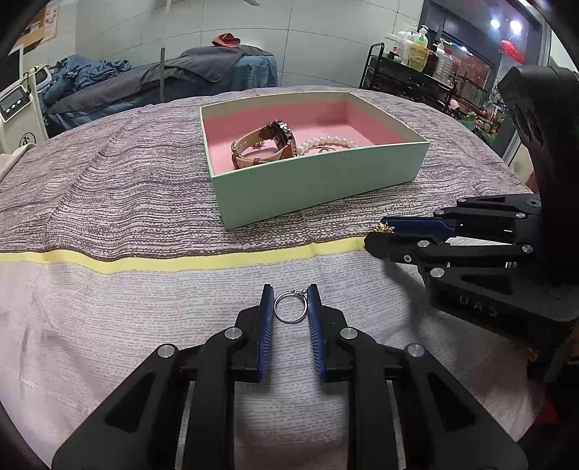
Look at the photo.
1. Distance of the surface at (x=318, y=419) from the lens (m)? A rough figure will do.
0.07
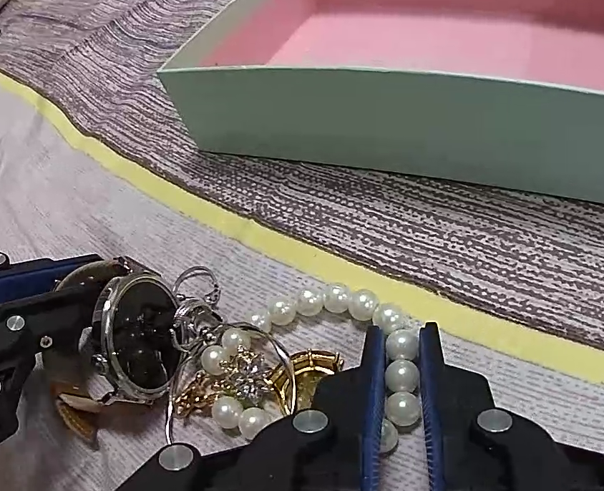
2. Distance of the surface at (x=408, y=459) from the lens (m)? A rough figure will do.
0.10
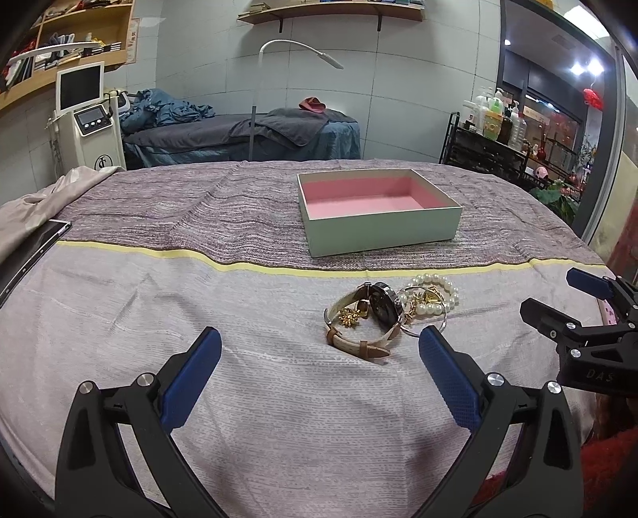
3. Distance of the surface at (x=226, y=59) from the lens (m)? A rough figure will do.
1.36
